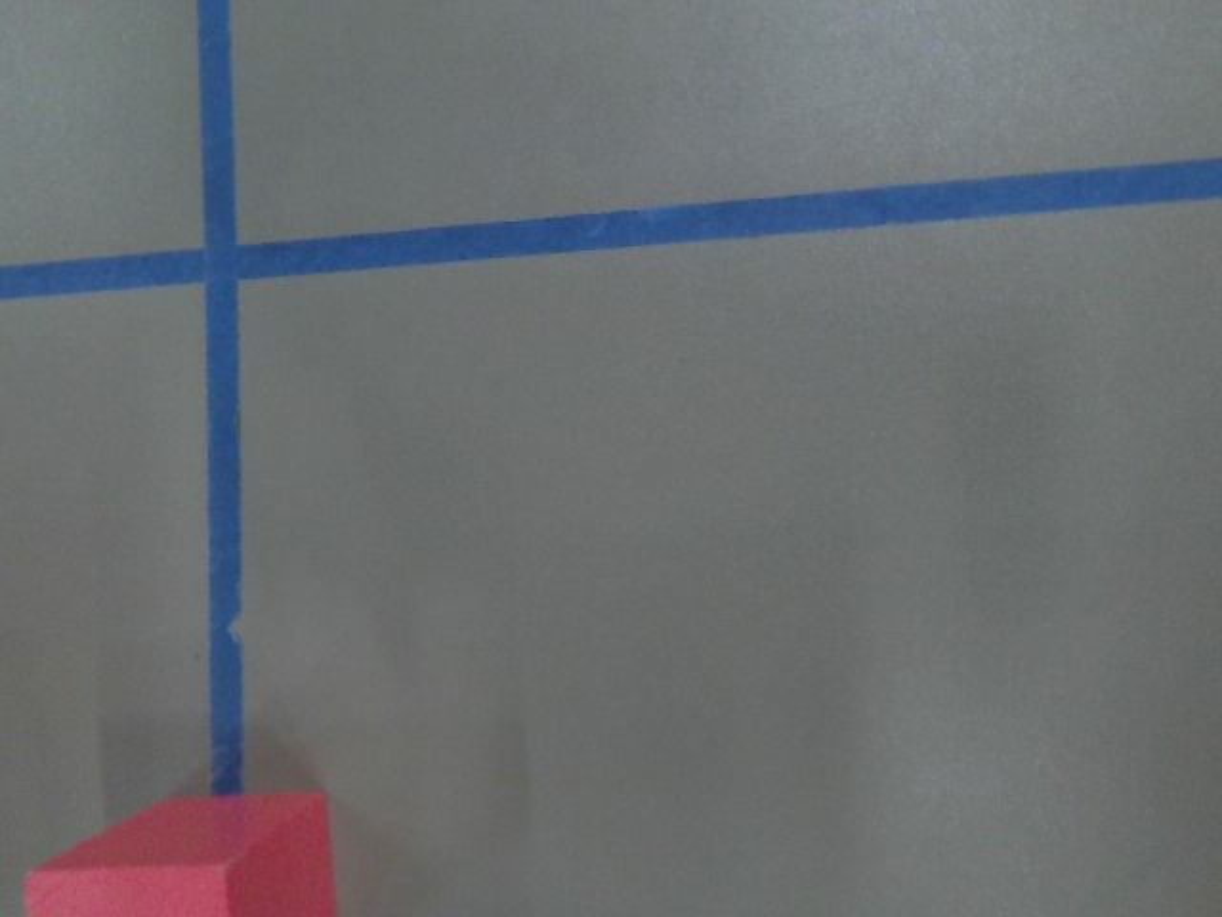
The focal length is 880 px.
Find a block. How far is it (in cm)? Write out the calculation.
Position in the image: (214, 854)
Edge pixels: (62, 854), (331, 854)
Apparent size = 331 - 62 = 269 px
Real size ≈ 6.5 cm
Depth = focal length × real size / apparent size = 880 × 6.5 / 269 = 21.3 cm
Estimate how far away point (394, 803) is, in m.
0.244
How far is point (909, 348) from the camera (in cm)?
22.8
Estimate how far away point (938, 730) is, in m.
0.225
